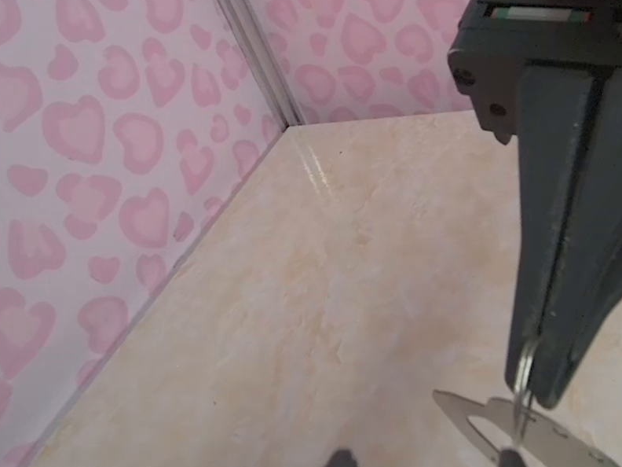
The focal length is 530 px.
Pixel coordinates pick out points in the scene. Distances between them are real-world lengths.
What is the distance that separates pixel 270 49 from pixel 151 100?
8.65 inches

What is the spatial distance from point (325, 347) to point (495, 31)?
0.406 meters

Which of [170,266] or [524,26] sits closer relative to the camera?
[524,26]

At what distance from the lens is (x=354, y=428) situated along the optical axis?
0.444 meters

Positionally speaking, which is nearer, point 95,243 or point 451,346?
point 451,346

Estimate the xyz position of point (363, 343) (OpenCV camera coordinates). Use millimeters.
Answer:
(52, 93, 501)

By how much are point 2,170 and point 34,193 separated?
1.44 inches

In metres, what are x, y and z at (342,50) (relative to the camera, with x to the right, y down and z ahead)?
(0.051, -0.267, 0.805)

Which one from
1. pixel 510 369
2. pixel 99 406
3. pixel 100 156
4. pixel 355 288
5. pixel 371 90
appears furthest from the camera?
pixel 371 90

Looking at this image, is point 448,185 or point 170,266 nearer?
point 448,185

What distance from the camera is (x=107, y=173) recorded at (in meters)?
0.681

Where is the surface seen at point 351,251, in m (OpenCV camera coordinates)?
(0.049, 0.017, 0.598)

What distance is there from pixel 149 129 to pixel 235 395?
0.356m

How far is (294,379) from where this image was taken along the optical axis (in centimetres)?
50.8

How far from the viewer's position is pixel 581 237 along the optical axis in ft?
0.391

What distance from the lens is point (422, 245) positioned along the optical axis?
556 millimetres

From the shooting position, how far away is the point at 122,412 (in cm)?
58.1

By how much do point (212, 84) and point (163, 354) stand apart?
374 millimetres

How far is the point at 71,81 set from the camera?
64.4cm

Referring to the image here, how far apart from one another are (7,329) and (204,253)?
209 mm

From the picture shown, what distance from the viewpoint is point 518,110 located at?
135 millimetres

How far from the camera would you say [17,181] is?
0.606 m

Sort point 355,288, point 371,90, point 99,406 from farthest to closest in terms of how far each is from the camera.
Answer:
point 371,90
point 99,406
point 355,288
